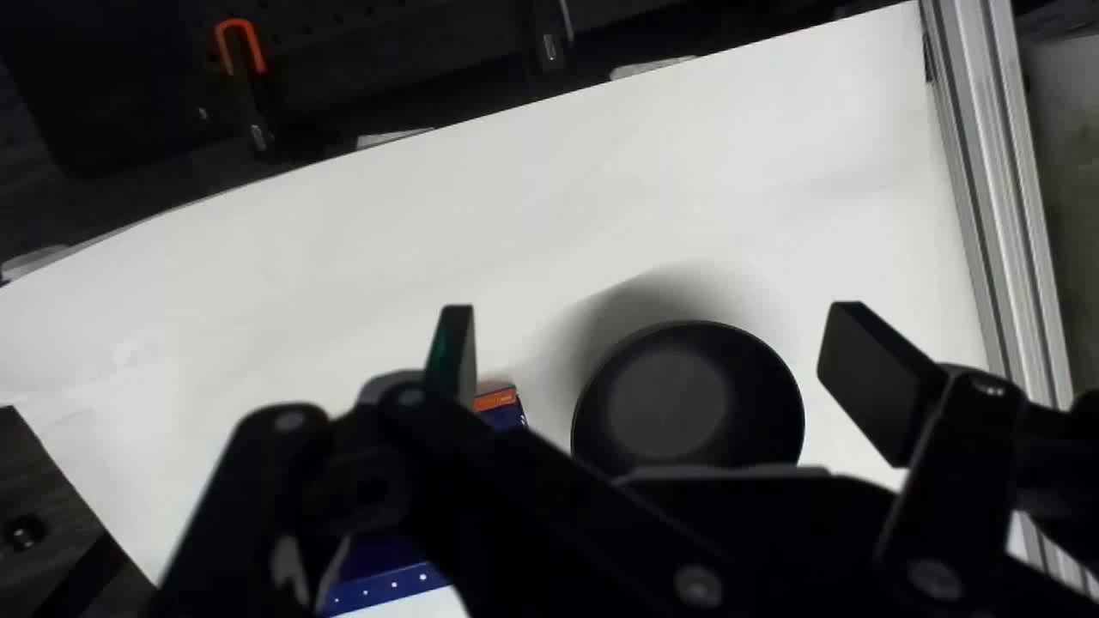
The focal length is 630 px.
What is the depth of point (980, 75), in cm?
43.1
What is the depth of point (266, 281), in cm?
47.8
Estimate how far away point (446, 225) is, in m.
0.473
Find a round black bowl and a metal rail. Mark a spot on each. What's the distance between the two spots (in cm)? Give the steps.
Round black bowl: pixel (687, 396), depth ≈ 49.9 cm
Metal rail: pixel (996, 172), depth ≈ 44.2 cm
Offset across the image ≈ 26.2 cm
Depth offset = 49.9 - 44.2 = 5.7 cm
Total distance = √(offset across the image² + depth offset²) = √(26.2² + 5.7²) = 26.8 cm
